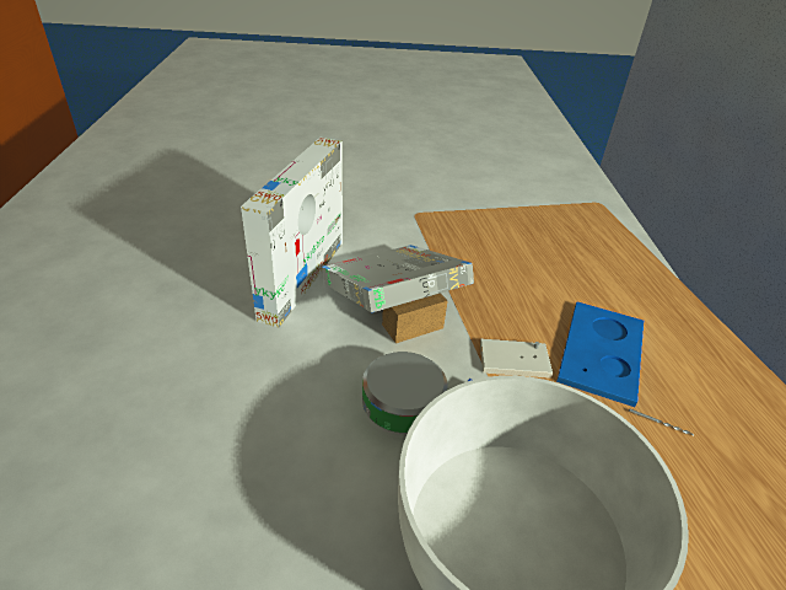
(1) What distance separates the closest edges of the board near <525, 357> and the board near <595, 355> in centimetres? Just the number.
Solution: 0.6
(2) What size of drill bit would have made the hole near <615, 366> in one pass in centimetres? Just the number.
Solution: 3.3
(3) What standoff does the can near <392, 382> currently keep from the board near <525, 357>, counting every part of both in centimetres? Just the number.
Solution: 5.8
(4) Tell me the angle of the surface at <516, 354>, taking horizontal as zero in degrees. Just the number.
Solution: 1
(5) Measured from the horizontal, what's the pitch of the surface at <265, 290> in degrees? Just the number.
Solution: 90
